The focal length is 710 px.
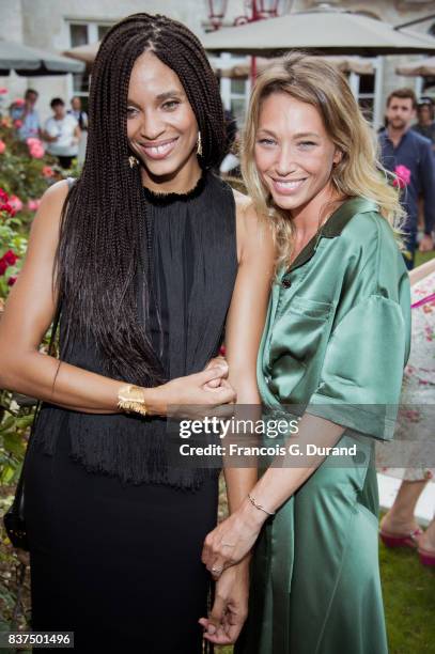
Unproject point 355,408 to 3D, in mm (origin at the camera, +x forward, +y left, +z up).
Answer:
(1536, -300, -178)

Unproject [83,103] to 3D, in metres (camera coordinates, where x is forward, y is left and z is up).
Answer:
(16.23, 3.07, 5.15)

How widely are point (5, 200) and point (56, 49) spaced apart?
13.7m

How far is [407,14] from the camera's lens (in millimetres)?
18016

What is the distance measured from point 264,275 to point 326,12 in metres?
7.54

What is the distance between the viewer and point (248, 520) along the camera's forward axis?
1604 millimetres

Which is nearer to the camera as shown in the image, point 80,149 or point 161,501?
point 161,501

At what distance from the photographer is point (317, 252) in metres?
1.60

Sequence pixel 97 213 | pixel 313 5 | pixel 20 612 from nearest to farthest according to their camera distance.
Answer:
pixel 97 213, pixel 20 612, pixel 313 5

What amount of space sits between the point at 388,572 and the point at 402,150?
4.38 meters

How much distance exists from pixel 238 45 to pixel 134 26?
21.4 feet

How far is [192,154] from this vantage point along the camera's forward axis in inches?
66.0

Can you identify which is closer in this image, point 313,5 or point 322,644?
point 322,644

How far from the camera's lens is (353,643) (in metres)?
1.70

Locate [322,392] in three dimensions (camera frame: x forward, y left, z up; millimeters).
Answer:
(1549, -230, -144)

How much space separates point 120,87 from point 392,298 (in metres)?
0.74

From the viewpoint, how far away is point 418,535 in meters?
3.54

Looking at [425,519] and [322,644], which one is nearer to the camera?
[322,644]

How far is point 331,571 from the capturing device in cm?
169

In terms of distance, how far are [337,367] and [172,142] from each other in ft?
2.05

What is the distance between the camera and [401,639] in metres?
2.96

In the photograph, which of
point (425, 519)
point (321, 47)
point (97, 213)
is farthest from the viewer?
point (321, 47)

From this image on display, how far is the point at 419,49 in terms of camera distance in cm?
791
